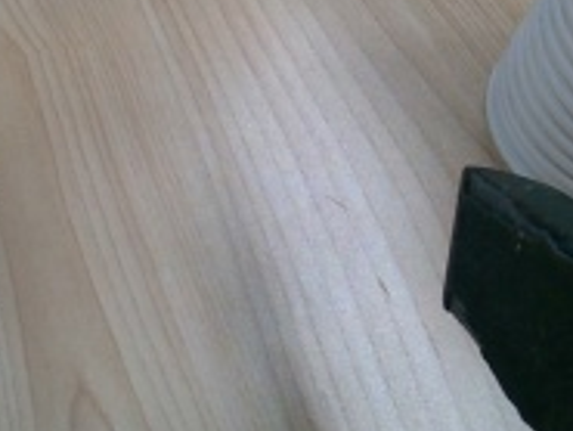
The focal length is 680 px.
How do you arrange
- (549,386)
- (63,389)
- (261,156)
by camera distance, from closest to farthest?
(549,386), (63,389), (261,156)

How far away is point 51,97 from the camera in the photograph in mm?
196

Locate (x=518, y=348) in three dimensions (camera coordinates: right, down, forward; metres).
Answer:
(0.028, 0.016, 0.091)

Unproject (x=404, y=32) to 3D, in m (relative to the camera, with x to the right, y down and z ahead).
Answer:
(0.035, -0.057, 0.215)

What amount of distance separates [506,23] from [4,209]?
0.162m

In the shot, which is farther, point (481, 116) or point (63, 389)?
point (481, 116)

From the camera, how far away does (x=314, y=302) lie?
0.581 ft

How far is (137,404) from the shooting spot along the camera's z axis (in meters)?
0.163

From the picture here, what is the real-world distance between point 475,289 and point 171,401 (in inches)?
3.59

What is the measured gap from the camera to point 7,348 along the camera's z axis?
0.542 ft

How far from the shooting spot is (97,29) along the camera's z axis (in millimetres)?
208

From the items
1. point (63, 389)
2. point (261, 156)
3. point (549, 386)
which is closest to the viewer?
point (549, 386)

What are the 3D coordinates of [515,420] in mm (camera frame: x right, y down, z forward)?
(51, 47, 170)

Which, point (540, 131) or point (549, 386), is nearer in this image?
point (549, 386)

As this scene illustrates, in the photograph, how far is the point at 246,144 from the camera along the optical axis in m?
0.195

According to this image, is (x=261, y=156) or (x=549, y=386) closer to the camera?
(x=549, y=386)

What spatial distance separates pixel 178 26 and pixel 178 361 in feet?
0.347

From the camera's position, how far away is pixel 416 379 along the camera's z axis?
0.172 meters

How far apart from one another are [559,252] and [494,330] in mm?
18

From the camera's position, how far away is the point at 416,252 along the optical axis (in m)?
0.185

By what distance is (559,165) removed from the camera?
0.180 metres

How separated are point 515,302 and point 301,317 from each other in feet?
0.294

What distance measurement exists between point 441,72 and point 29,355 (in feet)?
0.467
